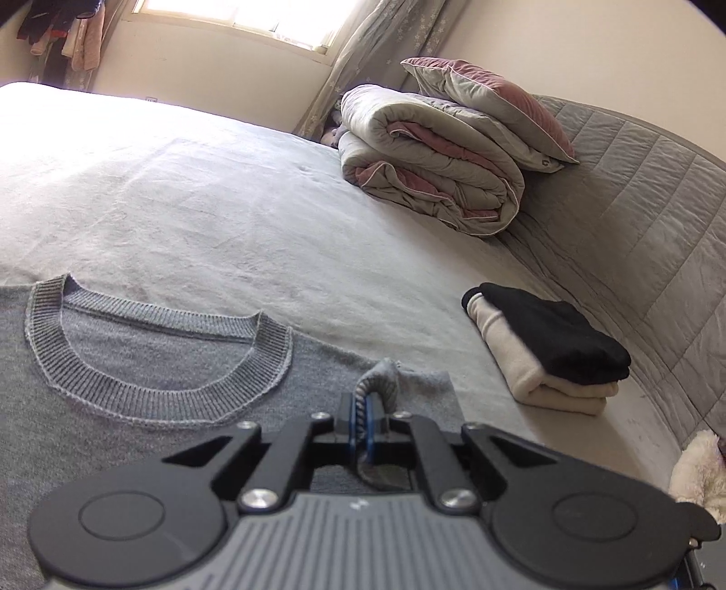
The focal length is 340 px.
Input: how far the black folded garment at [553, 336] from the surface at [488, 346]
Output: The distance is about 0.083 m.
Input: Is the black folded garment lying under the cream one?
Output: No, the black folded garment is on top of the cream one.
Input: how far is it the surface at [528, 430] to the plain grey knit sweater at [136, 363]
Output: Somewhere around 0.324 m.
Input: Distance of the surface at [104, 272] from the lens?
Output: It's about 0.203 m away.
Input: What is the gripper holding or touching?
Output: Part of a grey knit garment
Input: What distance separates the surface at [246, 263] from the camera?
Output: About 0.303 m from the camera.
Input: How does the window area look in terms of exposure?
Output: Bright and overexposed
